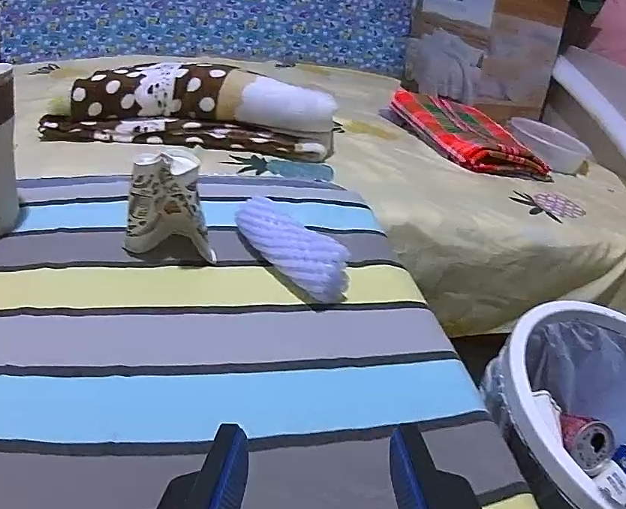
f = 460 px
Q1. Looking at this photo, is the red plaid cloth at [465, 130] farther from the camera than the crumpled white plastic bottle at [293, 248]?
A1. yes

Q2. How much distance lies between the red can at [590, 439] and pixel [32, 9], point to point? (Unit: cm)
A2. 155.3 centimetres

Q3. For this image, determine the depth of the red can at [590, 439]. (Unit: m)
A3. 0.310 metres

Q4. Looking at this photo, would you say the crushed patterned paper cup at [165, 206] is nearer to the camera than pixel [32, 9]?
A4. yes

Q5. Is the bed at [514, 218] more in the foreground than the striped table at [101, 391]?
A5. no

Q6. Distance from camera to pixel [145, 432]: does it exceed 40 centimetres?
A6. no

